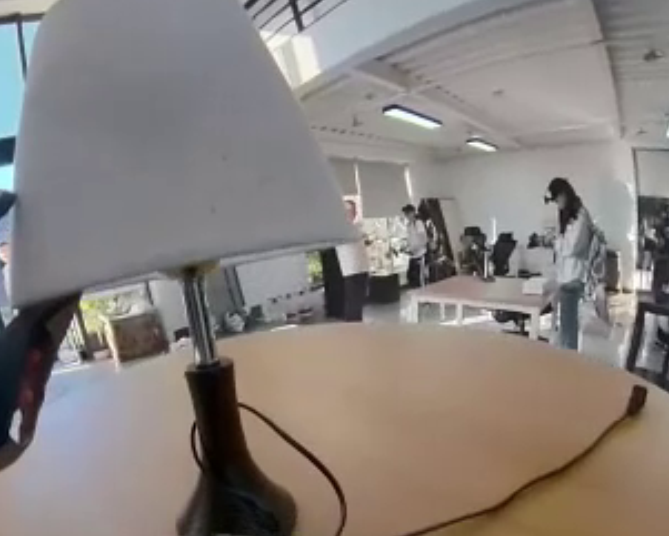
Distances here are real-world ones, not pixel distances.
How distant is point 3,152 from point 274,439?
4.148 meters

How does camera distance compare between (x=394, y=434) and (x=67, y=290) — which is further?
(x=394, y=434)

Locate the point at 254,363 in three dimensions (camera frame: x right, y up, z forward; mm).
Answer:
(-131, -159, 546)

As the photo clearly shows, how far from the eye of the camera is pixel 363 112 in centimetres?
399.3

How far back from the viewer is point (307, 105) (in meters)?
3.590

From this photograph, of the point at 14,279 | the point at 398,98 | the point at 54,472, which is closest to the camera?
the point at 14,279

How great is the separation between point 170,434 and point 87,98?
338 millimetres

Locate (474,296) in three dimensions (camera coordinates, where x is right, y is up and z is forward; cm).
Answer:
(98.9, -16.7, 247.8)

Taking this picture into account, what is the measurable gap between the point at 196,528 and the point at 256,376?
326 mm

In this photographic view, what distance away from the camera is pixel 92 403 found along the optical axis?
0.403 m

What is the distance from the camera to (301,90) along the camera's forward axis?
10.257ft

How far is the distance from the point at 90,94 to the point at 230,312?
374.1cm

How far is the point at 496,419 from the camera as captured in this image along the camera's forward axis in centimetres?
33.1

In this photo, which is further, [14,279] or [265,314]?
[265,314]

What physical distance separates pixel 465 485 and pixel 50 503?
37.1 cm

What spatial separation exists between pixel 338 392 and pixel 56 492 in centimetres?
35.1

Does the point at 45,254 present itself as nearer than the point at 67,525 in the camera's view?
Yes

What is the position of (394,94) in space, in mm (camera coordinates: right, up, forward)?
(656, 1730, 3542)

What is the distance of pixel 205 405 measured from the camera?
178mm

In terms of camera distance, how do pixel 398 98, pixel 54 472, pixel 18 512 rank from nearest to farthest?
1. pixel 18 512
2. pixel 54 472
3. pixel 398 98

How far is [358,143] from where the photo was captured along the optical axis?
16.594 feet

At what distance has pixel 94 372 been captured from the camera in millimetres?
2619

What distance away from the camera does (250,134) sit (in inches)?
6.05
